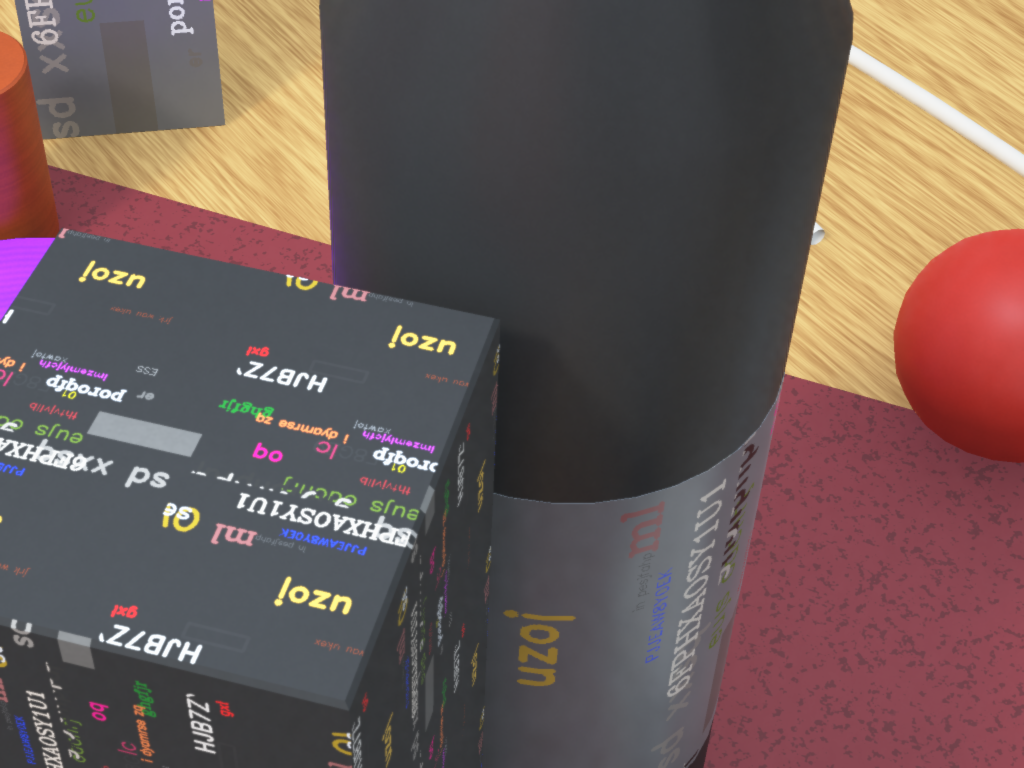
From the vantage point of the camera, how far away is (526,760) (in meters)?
0.387

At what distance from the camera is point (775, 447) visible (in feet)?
1.791

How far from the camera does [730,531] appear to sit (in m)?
0.357

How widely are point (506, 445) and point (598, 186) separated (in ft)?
0.201

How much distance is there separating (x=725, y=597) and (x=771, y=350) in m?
0.073

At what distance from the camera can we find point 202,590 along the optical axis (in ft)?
0.802

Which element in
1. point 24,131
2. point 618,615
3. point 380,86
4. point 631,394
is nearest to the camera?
point 380,86

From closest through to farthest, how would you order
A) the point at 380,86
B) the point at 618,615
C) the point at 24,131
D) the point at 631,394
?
the point at 380,86, the point at 631,394, the point at 618,615, the point at 24,131

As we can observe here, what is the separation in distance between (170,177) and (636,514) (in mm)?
340

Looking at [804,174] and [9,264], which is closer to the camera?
[804,174]

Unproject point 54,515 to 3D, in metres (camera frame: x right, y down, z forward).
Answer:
(-0.064, 0.018, 0.253)

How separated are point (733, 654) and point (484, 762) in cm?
12.2

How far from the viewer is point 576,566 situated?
1.112 feet

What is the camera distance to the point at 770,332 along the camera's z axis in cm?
31.9

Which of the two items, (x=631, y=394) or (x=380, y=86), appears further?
(x=631, y=394)

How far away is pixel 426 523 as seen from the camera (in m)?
0.259

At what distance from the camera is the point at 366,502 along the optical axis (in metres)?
0.256

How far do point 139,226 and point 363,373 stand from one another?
0.350 meters

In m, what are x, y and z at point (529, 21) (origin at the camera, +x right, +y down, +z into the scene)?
(0.003, -0.053, 0.264)

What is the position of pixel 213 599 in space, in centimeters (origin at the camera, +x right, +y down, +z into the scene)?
(-4.0, 2.9, 24.4)

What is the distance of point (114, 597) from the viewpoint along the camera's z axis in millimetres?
243

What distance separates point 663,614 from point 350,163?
11.7 cm

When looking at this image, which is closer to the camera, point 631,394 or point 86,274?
point 86,274
